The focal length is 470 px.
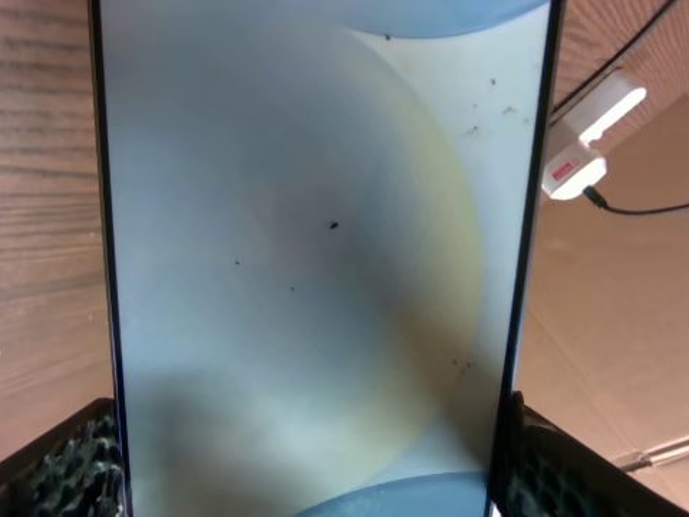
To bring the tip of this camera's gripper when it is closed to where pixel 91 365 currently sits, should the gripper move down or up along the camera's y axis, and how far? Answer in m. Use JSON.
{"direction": "down", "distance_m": 0.035}

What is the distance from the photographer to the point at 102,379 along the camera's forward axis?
0.321 meters

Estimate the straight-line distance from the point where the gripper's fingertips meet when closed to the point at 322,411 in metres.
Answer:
0.009

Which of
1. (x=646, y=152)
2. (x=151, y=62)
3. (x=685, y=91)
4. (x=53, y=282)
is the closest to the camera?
(x=151, y=62)

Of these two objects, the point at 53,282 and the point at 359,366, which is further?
the point at 53,282

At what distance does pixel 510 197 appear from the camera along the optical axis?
0.078 m

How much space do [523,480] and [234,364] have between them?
0.182 ft

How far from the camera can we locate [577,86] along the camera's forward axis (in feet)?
1.235

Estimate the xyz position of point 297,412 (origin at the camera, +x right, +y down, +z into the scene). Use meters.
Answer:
(-0.009, 0.029, 0.087)

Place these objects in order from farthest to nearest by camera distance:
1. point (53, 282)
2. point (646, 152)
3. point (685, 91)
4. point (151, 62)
point (646, 152), point (685, 91), point (53, 282), point (151, 62)

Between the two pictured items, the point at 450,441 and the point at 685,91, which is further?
the point at 685,91

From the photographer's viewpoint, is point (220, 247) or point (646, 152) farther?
point (646, 152)

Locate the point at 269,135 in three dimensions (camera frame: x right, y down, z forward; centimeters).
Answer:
(-1.2, -2.0, 7.4)

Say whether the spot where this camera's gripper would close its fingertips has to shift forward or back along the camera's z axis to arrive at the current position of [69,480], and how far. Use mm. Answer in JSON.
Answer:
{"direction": "back", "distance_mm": 25}

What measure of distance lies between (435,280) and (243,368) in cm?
3.8

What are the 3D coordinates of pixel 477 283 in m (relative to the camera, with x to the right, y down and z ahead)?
(0.023, 0.004, 0.082)

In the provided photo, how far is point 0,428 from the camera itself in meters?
0.291

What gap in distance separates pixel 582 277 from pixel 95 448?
85.6cm

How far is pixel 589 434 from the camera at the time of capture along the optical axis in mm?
840

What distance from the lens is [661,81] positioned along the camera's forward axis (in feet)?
1.732

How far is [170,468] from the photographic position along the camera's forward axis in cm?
8.9

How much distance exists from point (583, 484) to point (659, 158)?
80.9 cm

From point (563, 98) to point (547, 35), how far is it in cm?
35.0

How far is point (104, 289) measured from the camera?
0.728ft

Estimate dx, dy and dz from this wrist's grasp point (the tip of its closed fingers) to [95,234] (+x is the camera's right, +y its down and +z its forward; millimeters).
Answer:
(-95, -44, 88)

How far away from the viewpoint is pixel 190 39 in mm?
70
